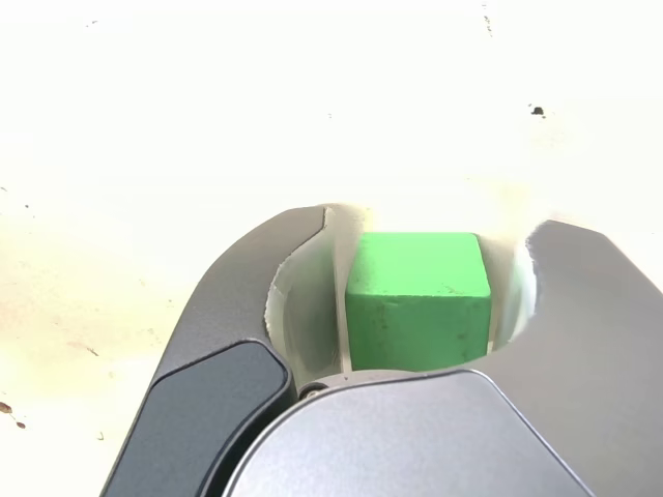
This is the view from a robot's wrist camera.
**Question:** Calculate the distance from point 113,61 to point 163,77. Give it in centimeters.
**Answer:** Somewhere around 1.8cm.

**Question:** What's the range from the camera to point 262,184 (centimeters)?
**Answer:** Roughly 14.8cm.

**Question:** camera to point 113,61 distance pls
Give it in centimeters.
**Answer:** Estimated at 13.7cm.

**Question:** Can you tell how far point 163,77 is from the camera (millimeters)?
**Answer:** It's 137mm away.

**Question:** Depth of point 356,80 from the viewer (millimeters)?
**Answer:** About 125mm from the camera.

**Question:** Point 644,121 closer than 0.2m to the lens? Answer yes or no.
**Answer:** Yes.

